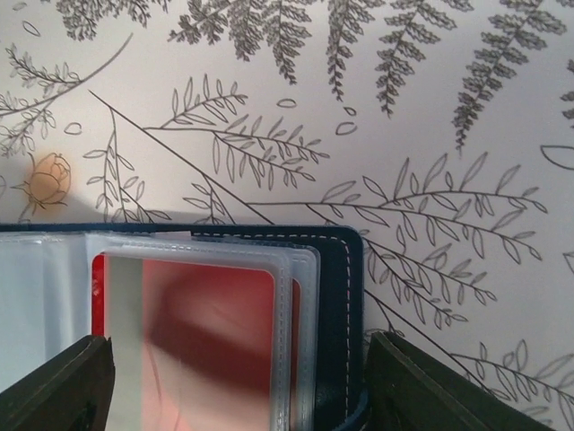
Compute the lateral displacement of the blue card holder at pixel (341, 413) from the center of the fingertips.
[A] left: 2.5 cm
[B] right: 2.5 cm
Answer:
[B] right: 2.5 cm
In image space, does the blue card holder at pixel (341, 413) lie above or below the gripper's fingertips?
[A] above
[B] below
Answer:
[B] below
